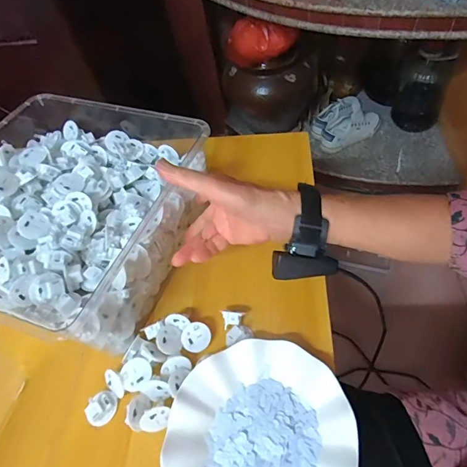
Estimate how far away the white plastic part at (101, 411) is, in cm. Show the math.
Endpoints: (114, 392), (88, 423)
Physical size ~ 4.3 cm
Size in the image = sqrt((114 - 88)**2 + (423 - 392)**2) = 40 px
Focal length ~ 370 px
Distance from the camera = focal length * physical size / size in the image = 370 * 4.3 / 40 = 39.8 cm
